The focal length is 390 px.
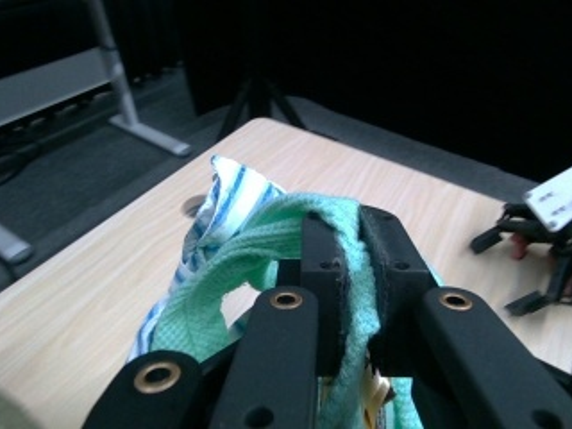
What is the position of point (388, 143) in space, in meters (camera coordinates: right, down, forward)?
(0.466, -0.320, 1.728)

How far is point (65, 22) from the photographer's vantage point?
5.091 feet

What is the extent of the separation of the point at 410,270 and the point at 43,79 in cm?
186.7

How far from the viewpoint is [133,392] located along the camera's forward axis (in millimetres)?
55

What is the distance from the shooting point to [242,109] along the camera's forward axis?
5.623 ft

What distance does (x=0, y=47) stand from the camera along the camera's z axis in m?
1.439

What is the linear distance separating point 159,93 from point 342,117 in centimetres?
104.7

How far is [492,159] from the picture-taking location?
4.456 feet

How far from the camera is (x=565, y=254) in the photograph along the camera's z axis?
1.278 feet

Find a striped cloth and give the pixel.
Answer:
(224, 201)

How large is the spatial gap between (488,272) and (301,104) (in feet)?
5.437

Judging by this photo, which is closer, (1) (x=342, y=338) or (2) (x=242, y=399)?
(2) (x=242, y=399)

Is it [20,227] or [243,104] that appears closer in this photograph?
[20,227]

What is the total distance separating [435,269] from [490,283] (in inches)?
2.62

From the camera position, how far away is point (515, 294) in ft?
1.438

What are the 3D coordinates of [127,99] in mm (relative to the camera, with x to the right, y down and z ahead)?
(-714, -524, 1807)

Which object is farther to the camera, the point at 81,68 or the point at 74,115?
the point at 74,115

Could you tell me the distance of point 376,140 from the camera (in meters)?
1.744
